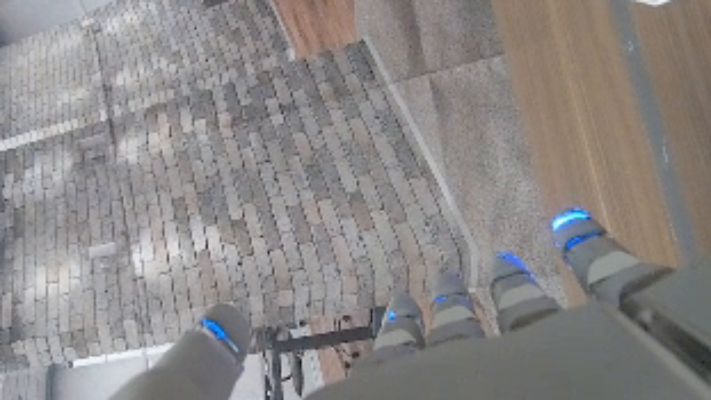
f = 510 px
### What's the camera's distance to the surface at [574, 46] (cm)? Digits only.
33.2

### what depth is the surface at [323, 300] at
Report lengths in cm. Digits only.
58.5

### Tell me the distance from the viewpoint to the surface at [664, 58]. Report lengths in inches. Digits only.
9.1

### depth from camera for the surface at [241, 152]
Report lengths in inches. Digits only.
23.8

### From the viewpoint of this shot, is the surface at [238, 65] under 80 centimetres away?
yep

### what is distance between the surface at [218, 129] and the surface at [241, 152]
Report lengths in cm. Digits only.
4.0

